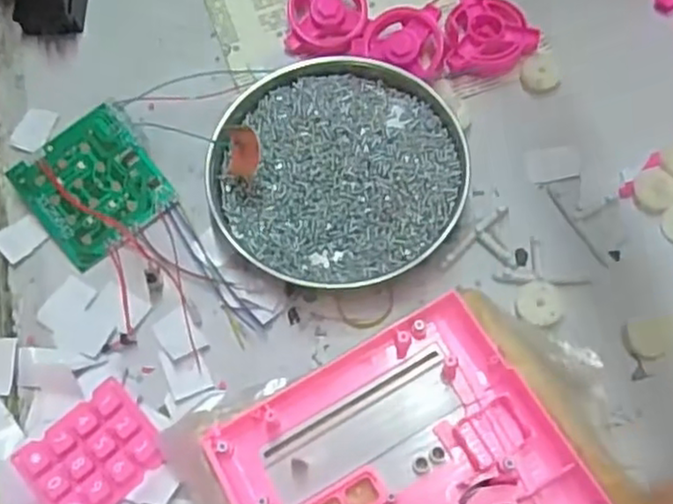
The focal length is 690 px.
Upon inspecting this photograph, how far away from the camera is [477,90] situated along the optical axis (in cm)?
40.8

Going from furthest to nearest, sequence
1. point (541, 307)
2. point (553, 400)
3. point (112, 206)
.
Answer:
1. point (112, 206)
2. point (541, 307)
3. point (553, 400)

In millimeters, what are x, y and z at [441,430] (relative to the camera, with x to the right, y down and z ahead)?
(46, 78, 304)

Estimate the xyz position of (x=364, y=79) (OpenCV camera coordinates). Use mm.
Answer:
(16, -99, 397)

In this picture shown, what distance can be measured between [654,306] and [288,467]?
0.654ft

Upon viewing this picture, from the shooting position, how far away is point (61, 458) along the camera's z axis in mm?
327

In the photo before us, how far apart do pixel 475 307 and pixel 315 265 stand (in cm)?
8.9

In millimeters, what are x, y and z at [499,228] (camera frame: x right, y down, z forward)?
(89, -13, 375)

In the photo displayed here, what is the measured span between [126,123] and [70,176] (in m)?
0.043

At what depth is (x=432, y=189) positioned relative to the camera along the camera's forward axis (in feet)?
1.186

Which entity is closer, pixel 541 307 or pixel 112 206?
pixel 541 307

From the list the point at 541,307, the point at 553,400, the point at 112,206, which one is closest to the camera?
the point at 553,400

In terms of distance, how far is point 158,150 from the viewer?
0.395 metres

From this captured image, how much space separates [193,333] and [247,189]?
8.3cm

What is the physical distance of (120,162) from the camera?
1.276ft

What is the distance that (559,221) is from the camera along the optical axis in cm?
37.3

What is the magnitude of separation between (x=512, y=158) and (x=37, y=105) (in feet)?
0.938

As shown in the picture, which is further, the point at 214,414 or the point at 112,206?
the point at 112,206

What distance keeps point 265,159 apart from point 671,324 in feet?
0.745

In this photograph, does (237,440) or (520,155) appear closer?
(237,440)

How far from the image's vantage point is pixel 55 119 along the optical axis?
0.418m

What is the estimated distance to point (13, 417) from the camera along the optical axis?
0.340 metres

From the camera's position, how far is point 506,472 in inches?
11.58
